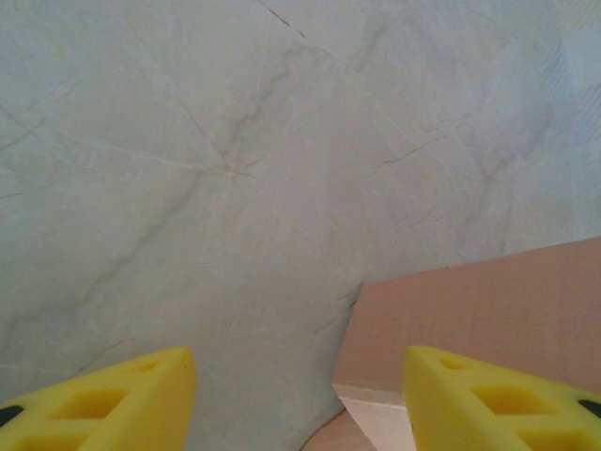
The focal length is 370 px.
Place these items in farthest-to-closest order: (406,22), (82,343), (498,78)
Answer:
(498,78)
(406,22)
(82,343)

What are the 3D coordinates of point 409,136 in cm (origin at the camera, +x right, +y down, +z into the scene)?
(5.7, -4.5, 18.4)

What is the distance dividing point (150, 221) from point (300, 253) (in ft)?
0.174

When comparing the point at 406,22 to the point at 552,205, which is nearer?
the point at 406,22

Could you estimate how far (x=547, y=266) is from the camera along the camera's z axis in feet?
0.325

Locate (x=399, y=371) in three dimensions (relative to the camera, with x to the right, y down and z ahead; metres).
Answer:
(0.031, 0.043, 0.109)

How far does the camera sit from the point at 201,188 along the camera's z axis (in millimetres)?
115

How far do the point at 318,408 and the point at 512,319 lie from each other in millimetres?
71

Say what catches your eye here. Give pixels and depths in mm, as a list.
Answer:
- marbled table [235,169]: 123 mm
- paper box [488,301]: 104 mm

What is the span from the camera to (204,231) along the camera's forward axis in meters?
0.113

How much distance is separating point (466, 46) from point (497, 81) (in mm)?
40

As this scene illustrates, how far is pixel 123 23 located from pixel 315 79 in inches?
2.88

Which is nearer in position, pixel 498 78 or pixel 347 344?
pixel 347 344

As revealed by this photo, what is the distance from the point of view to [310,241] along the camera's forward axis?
0.137 meters

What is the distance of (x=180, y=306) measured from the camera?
106 mm

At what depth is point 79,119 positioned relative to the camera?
9.7 centimetres

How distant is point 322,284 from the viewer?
138mm

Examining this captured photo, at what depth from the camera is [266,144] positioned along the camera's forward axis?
132mm
